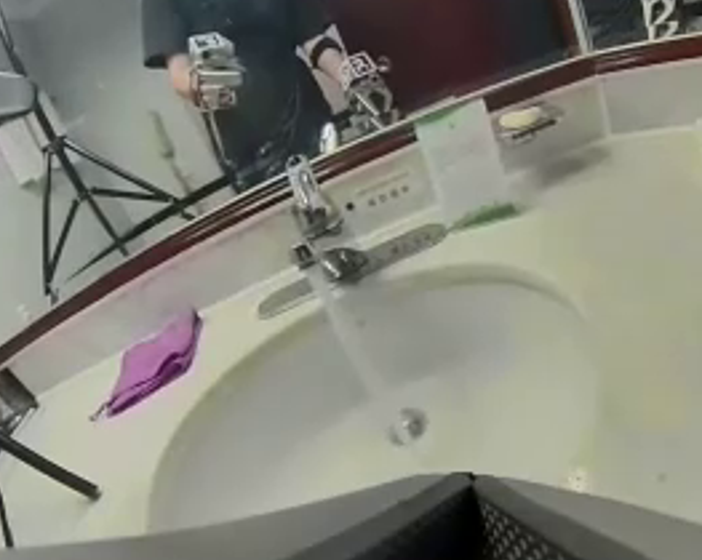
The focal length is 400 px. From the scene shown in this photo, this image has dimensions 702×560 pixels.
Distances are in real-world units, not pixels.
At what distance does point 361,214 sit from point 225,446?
0.36 m

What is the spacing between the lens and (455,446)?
16.66 inches

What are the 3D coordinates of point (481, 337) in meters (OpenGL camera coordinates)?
(0.148, -0.068, -0.444)

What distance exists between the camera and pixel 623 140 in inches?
19.20

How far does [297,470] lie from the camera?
18.23 inches

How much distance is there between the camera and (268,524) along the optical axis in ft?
0.26

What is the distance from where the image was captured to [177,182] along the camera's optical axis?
2.07 metres

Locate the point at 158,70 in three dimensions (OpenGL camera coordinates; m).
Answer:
(-0.970, 0.976, -1.832)

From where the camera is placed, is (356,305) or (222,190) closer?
(356,305)

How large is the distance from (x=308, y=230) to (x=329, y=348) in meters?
0.15

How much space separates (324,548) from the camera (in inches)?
2.72

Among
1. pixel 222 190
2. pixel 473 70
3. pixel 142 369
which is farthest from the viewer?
pixel 222 190

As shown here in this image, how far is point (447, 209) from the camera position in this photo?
0.48 metres

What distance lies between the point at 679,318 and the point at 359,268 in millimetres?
379

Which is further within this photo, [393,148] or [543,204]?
[393,148]

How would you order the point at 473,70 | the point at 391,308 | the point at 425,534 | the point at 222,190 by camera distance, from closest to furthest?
the point at 425,534 → the point at 391,308 → the point at 473,70 → the point at 222,190

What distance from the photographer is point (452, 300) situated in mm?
451

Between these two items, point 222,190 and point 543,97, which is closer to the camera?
point 543,97

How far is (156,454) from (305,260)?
256 millimetres

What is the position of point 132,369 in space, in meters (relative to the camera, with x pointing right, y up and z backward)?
(-0.326, -0.129, -0.590)

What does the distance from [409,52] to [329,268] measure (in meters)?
1.52

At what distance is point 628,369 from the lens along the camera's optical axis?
0.21 meters

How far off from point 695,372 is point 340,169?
0.50 metres
